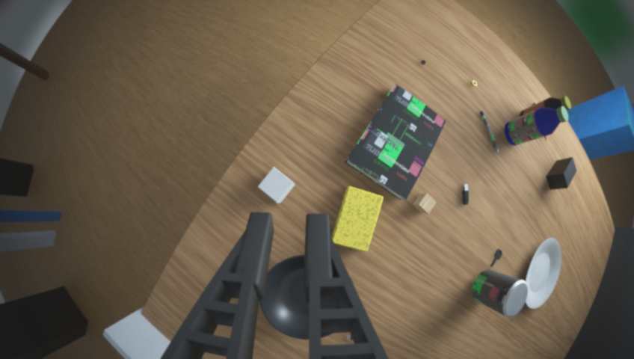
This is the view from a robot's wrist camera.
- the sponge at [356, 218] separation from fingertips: 10.8 inches
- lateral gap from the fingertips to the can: 13.6 inches right
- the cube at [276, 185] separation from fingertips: 9.9 inches
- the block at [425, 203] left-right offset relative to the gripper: 7.8 inches right
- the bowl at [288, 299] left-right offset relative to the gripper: 1.4 inches left
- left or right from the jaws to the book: Right
